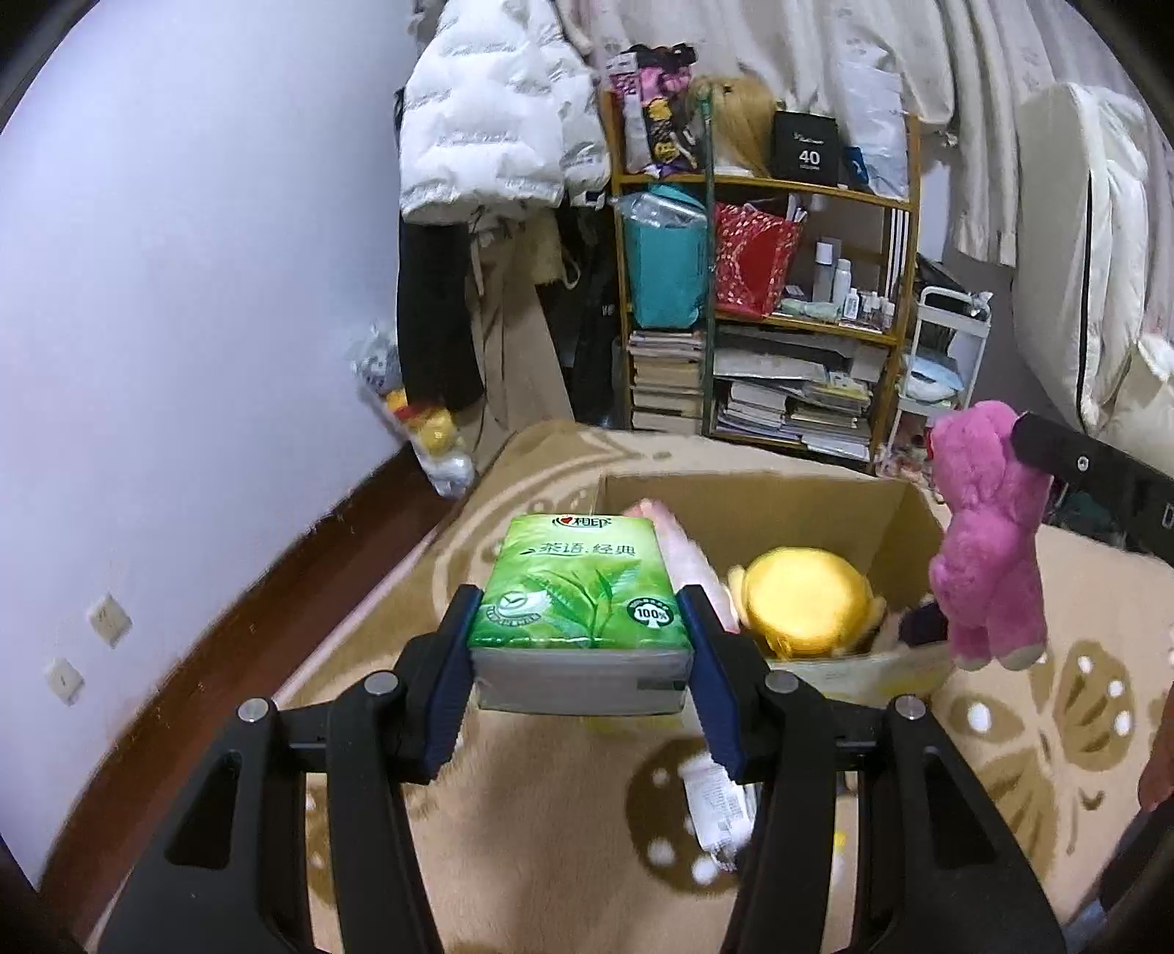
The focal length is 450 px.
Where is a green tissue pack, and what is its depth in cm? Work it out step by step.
Position in the image: (579, 589)
Opposite edges: (478, 612), (680, 617)
Span in the image = √((680 − 478)² + (617 − 612)²) = 202 px
True span ≈ 4.9 cm
Depth = focal length × true span ÷ span in the image = 450 × 4.9 ÷ 202 = 10.9 cm
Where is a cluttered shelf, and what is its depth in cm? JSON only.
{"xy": [770, 308], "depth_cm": 91.6}
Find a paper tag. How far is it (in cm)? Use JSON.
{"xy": [715, 808], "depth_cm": 21.7}
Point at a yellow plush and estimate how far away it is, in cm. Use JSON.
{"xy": [805, 597], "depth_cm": 25.3}
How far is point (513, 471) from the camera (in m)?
0.558
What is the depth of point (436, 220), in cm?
67.3
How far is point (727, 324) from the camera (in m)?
1.014
